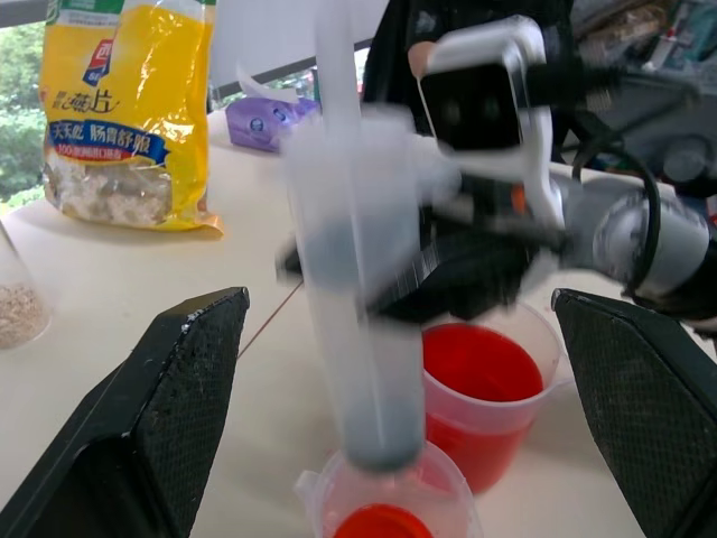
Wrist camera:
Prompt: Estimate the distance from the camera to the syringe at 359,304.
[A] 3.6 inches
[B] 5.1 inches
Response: B

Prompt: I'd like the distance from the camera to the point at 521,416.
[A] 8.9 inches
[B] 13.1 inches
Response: A

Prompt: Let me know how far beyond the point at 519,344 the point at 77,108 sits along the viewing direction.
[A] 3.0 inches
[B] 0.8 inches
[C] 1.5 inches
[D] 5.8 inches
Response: D

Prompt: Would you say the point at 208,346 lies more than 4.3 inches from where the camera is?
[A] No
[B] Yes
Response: A

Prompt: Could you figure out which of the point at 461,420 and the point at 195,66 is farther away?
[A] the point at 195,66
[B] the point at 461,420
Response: A

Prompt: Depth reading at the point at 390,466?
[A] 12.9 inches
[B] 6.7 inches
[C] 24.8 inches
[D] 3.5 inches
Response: B

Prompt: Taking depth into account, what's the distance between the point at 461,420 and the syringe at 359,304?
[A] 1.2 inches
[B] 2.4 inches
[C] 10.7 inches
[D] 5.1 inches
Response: D

